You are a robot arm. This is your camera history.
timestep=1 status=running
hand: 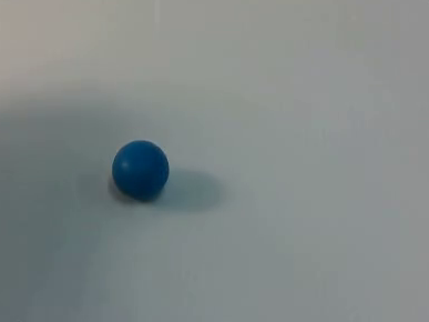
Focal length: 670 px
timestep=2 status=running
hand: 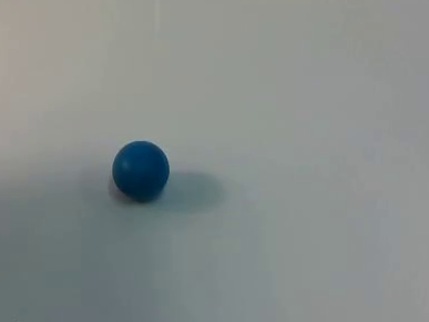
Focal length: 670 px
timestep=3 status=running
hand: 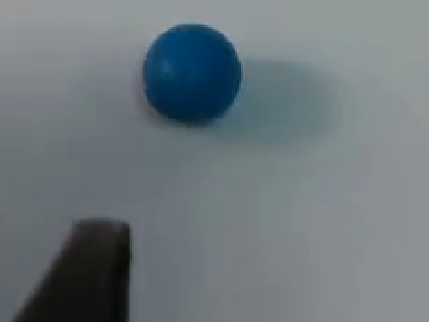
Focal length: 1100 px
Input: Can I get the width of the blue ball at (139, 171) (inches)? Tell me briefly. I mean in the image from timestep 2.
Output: About 1.6 in across.
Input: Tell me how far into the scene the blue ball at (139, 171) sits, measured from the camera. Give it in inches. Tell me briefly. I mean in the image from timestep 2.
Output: 18.3 in.
